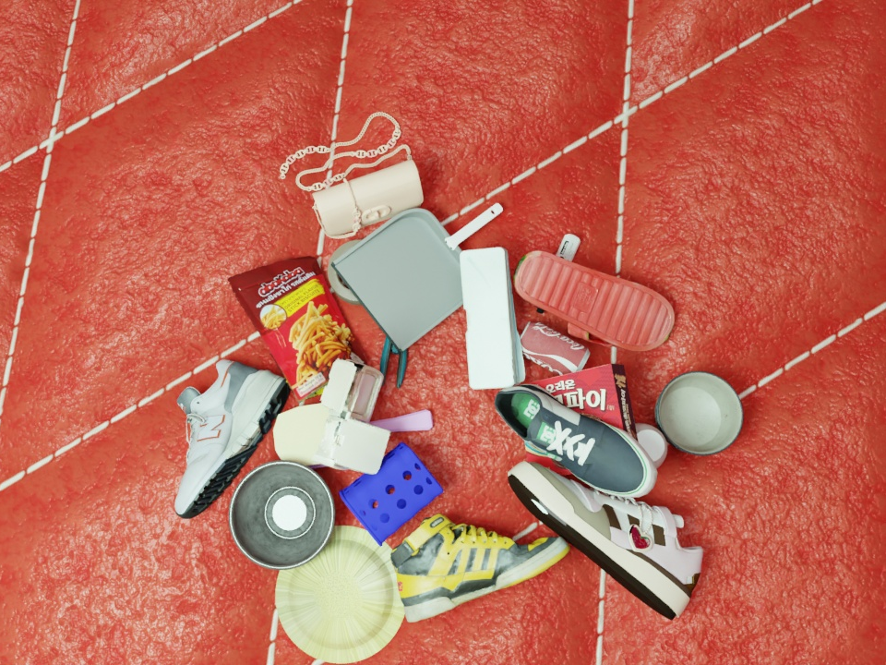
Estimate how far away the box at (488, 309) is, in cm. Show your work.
Edges: (486, 248), (498, 388)
Actual size parallel to the image plane ~ 19.8 cm
Size in the image = sqrt((498 - 486)**2 + (388 - 248)**2) = 141 px
Focal length ~ 850 px
Depth = focal length * actual size / size in the image = 850 * 19.8 / 141 = 119.4 cm
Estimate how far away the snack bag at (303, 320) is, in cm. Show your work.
Edges: (250, 270), (319, 395)
Actual size parallel to the image plane ~ 20.7 cm
Size in the image = sqrt((319 - 250)**2 + (395 - 270)**2) = 143 px
Depth = focal length * actual size / size in the image = 850 * 20.7 / 143 = 123.0 cm
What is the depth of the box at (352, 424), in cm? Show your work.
Edges: (351, 361), (341, 470)
Actual size parallel to the image plane ~ 14.1 cm
Size in the image = sqrt((351 - 341)**2 + (470 - 361)**2) = 109 px
Depth = focal length * actual size / size in the image = 850 * 14.1 / 109 = 110.0 cm
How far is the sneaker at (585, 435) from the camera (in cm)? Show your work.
Edges: (494, 399), (655, 482)
Actual size parallel to the image plane ~ 23.4 cm
Size in the image = sqrt((655 - 494)**2 + (482 - 399)**2) = 181 px
Depth = focal length * actual size / size in the image = 850 * 23.4 / 181 = 109.9 cm
